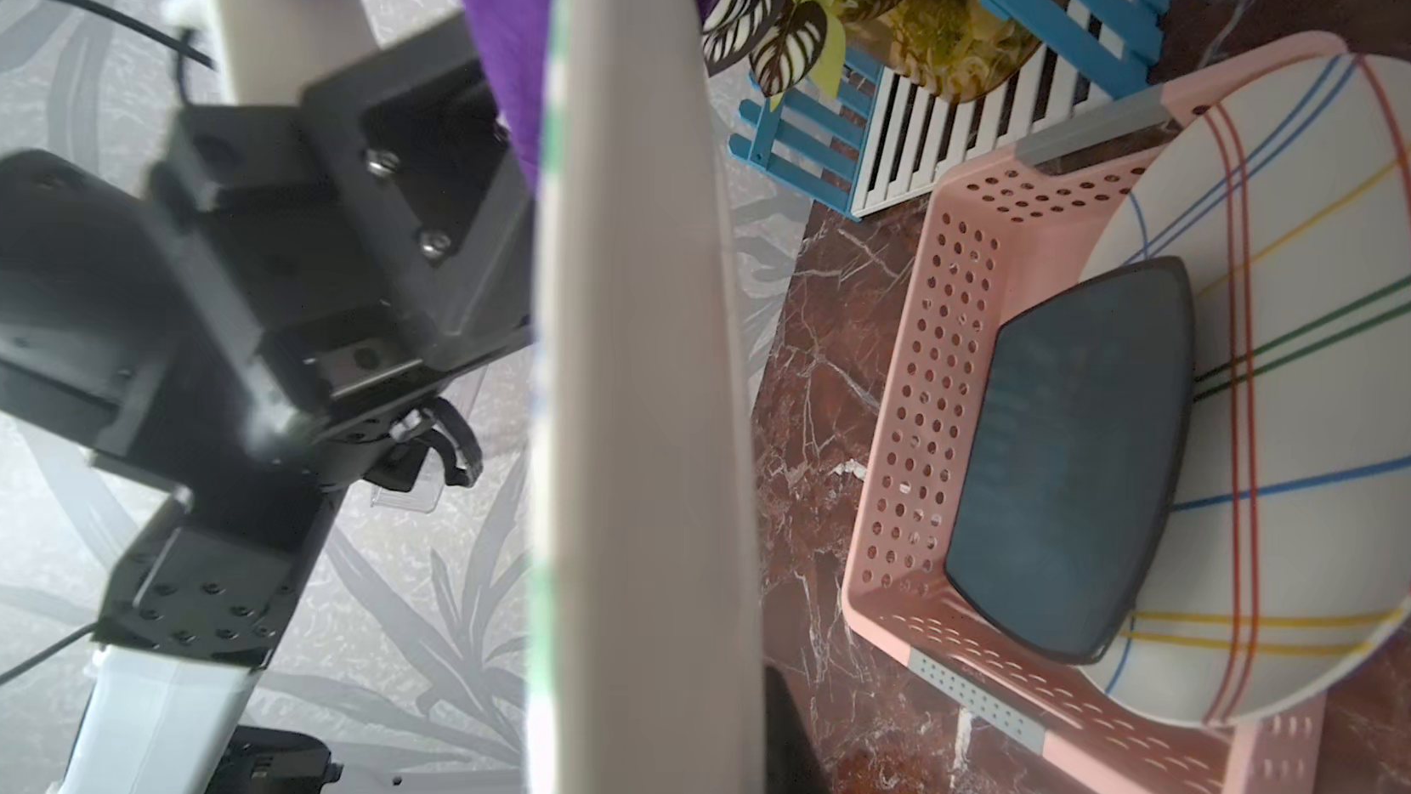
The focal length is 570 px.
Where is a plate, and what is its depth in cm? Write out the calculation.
Position in the image: (1334, 206)
Opposite edges: (1306, 61), (1309, 696)
Size in pixels = sqrt((1309 - 1306)^2 + (696 - 61)^2) = 635 px
Real size: about 20.9 cm
Distance from the camera = focal length * real size / size in pixels = 570 * 20.9 / 635 = 18.8 cm
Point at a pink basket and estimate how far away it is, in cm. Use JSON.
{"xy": [1011, 227], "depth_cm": 40.6}
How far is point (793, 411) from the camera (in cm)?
64.0
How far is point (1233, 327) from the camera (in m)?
0.235
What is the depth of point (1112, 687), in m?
0.243
